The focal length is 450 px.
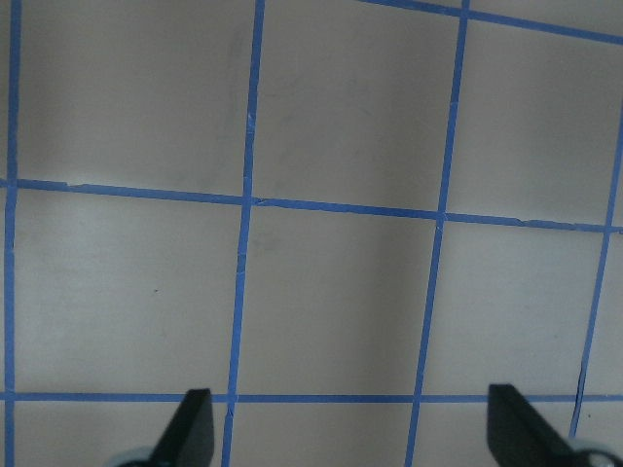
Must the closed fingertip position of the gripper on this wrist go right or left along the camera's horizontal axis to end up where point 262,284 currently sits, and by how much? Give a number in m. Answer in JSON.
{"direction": "left", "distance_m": 0.071}

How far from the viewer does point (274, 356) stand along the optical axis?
0.542m

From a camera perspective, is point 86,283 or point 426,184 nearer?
point 86,283

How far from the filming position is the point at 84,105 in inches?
18.62

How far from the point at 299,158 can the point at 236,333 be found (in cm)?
21.7

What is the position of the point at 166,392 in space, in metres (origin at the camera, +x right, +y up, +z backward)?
(-0.171, -0.185, -0.527)

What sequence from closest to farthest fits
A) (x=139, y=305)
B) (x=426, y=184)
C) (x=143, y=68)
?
1. (x=143, y=68)
2. (x=139, y=305)
3. (x=426, y=184)

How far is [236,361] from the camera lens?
0.535m

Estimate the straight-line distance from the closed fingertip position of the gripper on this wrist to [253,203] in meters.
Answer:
0.374

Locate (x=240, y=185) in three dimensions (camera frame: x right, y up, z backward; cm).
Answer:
(-8.2, 5.4, -50.9)

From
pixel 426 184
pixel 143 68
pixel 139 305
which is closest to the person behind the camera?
pixel 143 68

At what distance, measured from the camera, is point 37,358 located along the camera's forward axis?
0.500 metres

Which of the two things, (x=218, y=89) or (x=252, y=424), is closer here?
(x=218, y=89)

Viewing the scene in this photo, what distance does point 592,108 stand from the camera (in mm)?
563

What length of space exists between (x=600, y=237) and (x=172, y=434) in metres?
0.626

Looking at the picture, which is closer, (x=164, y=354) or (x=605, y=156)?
(x=164, y=354)

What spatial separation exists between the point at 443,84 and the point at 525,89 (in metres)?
0.105

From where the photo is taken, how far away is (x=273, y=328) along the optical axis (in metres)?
0.537

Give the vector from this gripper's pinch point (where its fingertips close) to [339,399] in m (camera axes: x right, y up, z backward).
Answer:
(0.020, -0.148, -0.402)

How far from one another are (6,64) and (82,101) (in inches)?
3.15

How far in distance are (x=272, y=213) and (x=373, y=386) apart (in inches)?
9.92

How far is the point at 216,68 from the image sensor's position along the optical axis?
1.603 ft

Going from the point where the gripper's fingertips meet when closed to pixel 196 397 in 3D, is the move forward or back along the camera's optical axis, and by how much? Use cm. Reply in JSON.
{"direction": "back", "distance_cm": 2.2}

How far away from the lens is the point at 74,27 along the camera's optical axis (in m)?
0.462

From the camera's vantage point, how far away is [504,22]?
53.2 cm

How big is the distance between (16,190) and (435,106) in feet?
1.546

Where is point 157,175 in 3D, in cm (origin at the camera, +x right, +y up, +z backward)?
(-17.0, 6.3, -49.4)
